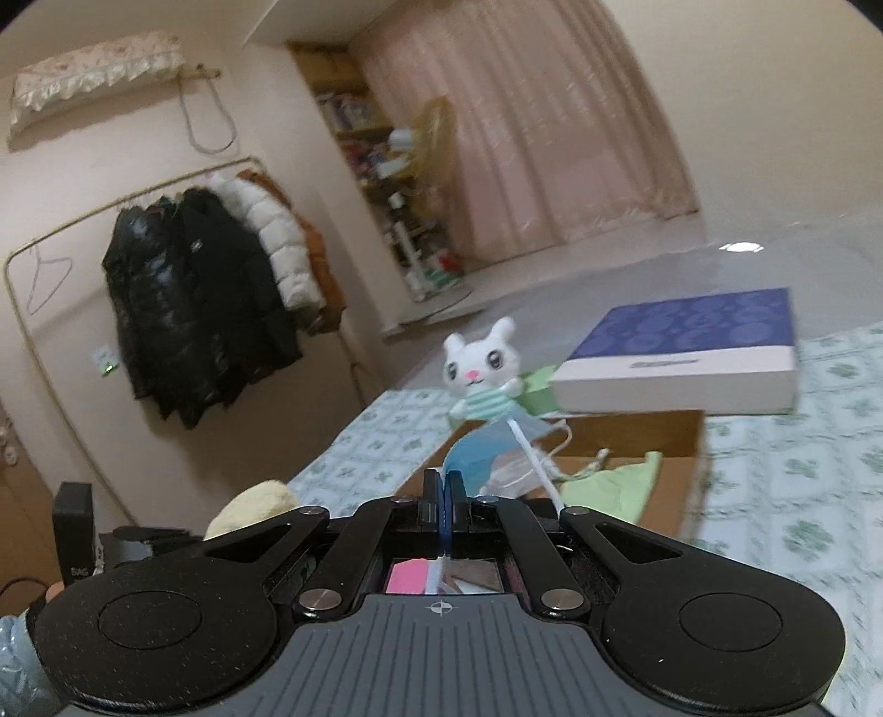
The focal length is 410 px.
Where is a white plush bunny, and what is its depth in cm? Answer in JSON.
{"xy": [483, 369], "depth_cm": 61.3}
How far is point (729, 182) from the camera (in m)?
0.889
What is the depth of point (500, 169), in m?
1.999
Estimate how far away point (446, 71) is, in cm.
179.8
